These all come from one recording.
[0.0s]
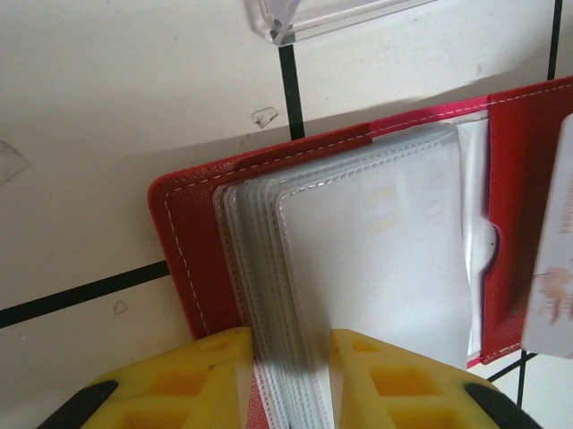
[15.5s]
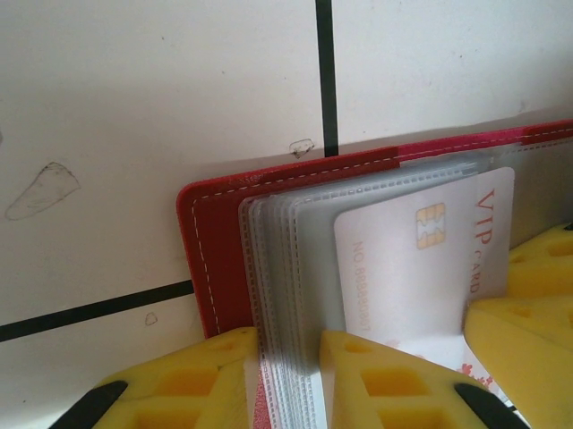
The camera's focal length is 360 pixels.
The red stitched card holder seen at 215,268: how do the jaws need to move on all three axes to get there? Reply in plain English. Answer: The move is 0.018 meters to the left, 0.024 meters up and 0.001 meters forward.
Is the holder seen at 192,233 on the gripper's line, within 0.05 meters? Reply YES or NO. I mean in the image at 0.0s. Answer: YES
